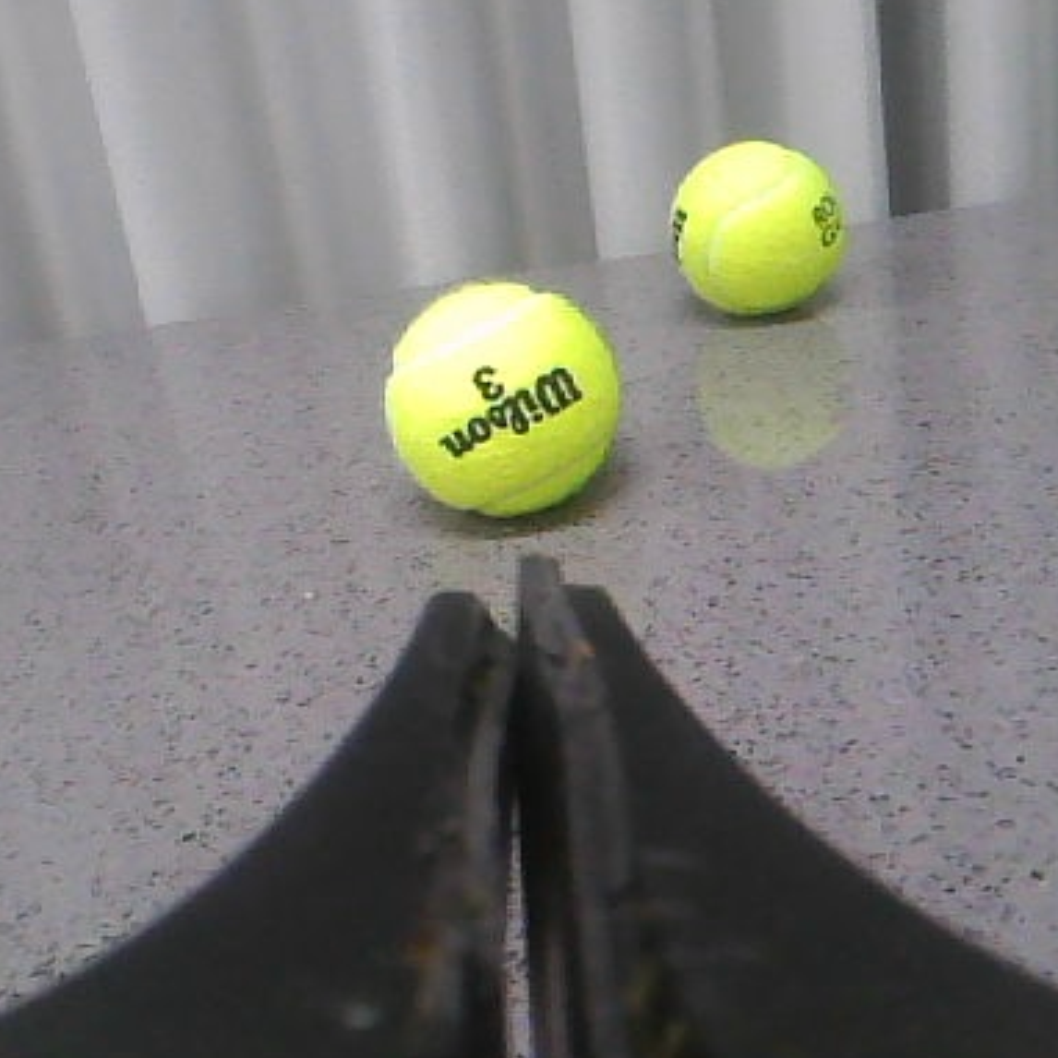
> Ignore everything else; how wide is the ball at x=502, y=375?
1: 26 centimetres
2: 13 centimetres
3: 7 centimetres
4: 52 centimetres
3
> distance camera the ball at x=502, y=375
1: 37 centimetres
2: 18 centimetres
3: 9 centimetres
1
